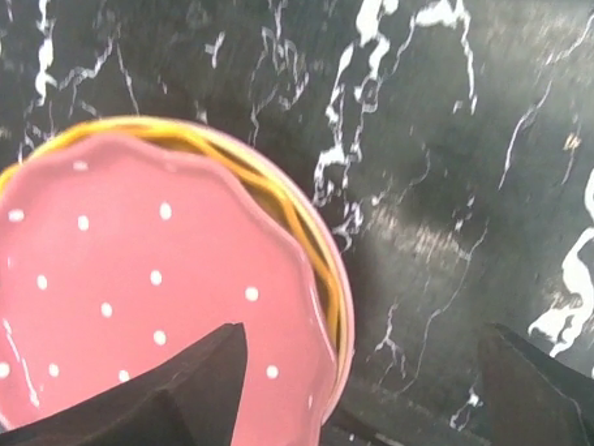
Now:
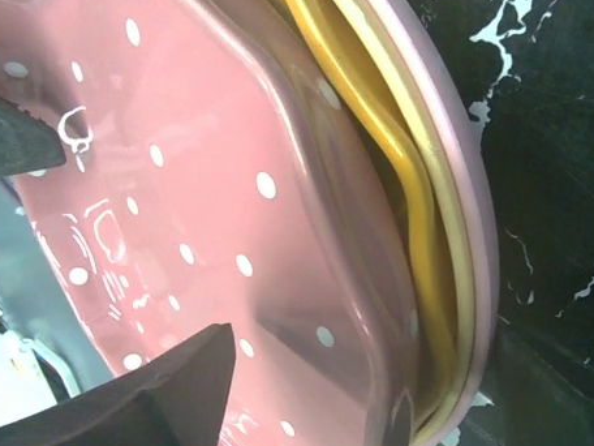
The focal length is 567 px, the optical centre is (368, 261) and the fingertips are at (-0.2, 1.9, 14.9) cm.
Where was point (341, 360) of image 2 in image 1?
[284, 383]
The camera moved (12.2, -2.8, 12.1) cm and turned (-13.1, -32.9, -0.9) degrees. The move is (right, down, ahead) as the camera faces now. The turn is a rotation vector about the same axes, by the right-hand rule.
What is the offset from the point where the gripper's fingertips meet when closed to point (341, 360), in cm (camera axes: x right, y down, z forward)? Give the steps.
In image 1: (284, 383)
Lens distortion: small
Corrected for the turn = (284, 383) rotated by (13.1, 32.9, 0.9) degrees = (625, 254)
Parallax in x = 625 - 341 = 284 px
Pixels from centre = 625 - 368 = 257 px
Depth = (focal length * move right - pixels from centre * move ahead) / parallax = (567 * 12.2 - 257 * 12.1) / 284 = (6917.4 - 3109.7) / 284 = 3807.7 / 284 = 13.4 cm
Right of the camera = (x - centre x) * depth / focal length = (341 - 368) * 13.4 / 567 = -0.6 cm
Down from the camera = (y - centre y) * depth / focal length = (360 - 261) * 13.4 / 567 = 2.3 cm
Offset = (right, down, depth) - fingertips = (-0.6, 2.3, 13.4) - (-0.2, 1.9, 14.9) = (-0.4, 0.4, -1.5) cm
Between the fingers? yes
